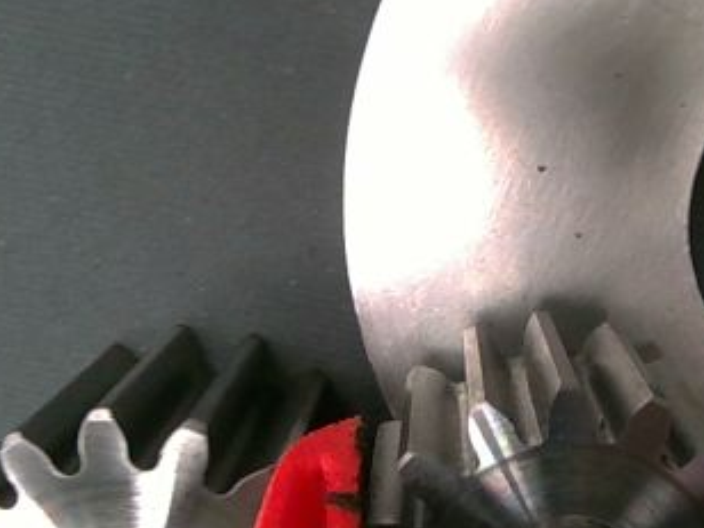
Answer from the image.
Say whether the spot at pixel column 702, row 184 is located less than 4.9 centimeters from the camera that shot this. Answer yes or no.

no

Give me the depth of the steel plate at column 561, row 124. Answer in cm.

Depth: 10 centimeters.

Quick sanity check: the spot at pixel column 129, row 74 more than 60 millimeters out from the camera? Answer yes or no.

yes

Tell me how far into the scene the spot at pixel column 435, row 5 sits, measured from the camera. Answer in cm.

Estimated at 10 centimeters.

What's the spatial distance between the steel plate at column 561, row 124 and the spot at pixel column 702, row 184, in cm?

I get 3 centimeters.

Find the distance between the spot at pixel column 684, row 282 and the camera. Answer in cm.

11 centimeters from the camera.

